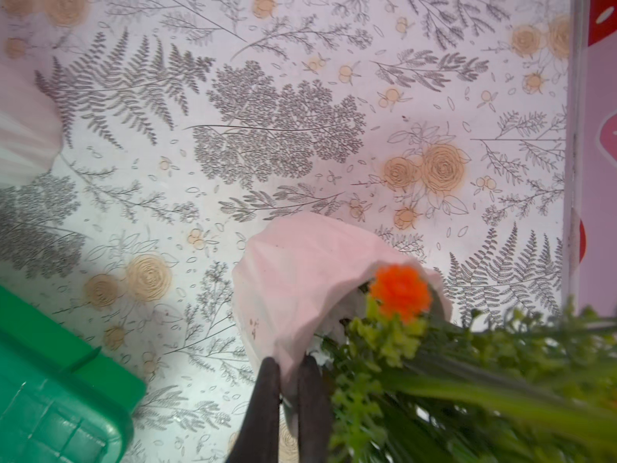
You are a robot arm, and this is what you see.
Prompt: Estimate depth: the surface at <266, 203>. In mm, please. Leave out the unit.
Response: 231

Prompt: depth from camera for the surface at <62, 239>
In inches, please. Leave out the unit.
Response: 8.2

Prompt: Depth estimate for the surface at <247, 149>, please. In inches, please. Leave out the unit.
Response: 9.0

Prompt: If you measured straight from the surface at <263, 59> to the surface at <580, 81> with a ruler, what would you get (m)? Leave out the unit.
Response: 0.308

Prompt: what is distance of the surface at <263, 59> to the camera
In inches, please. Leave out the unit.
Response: 9.1

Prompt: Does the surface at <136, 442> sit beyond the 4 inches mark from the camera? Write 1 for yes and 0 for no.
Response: 1

